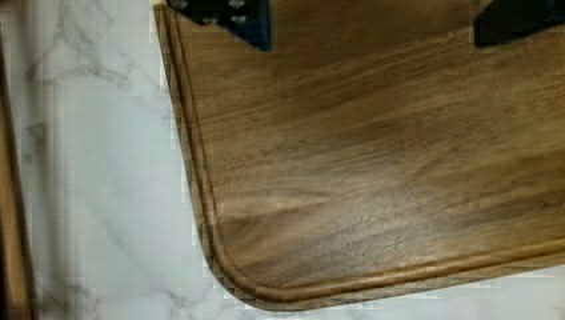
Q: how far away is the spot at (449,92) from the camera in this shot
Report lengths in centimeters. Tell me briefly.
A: About 26 cm from the camera.
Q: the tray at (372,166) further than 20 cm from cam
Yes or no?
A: Yes
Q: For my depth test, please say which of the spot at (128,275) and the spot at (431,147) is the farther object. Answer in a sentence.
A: The spot at (128,275) is farther.
